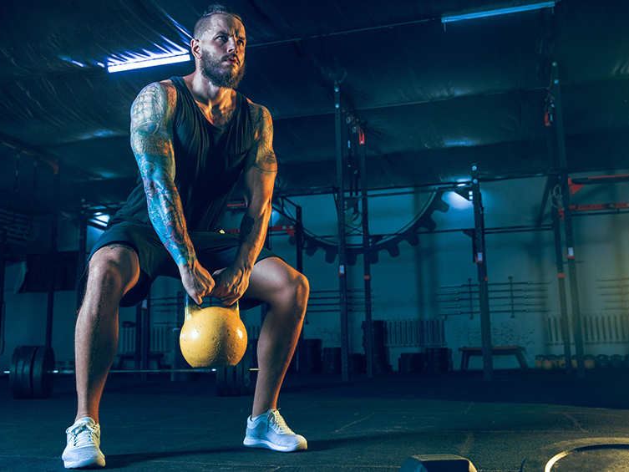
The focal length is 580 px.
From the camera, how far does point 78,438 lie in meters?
1.38

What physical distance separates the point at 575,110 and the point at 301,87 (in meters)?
3.05

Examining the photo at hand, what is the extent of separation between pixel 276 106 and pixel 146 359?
3302mm

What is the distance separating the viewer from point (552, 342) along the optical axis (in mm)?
8174

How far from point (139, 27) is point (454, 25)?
2.60 m

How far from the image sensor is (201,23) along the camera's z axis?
1586mm

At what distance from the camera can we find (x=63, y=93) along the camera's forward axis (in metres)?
5.67

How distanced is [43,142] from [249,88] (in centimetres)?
301

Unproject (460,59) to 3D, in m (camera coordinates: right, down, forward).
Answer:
(1.33, -1.61, 5.31)

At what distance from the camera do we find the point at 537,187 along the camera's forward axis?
28.8ft

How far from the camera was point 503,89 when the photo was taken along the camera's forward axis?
5.88m

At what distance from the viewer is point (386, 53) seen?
5272 millimetres

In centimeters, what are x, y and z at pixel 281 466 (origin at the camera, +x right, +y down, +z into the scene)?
(-8, 54, 136)

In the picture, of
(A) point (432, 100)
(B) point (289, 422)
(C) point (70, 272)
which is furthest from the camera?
(C) point (70, 272)

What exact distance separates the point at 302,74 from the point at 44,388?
3593 millimetres

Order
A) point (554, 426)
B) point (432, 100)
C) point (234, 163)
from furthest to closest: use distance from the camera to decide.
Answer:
point (432, 100)
point (554, 426)
point (234, 163)

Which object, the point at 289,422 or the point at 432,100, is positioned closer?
the point at 289,422

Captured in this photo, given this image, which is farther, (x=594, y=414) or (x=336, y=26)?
(x=336, y=26)

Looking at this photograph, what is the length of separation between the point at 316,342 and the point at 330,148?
9.56 ft

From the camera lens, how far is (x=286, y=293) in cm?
168

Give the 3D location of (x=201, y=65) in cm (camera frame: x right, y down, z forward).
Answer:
(-32, -49, 164)

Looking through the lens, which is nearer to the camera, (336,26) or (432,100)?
(336,26)

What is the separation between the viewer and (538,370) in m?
7.54
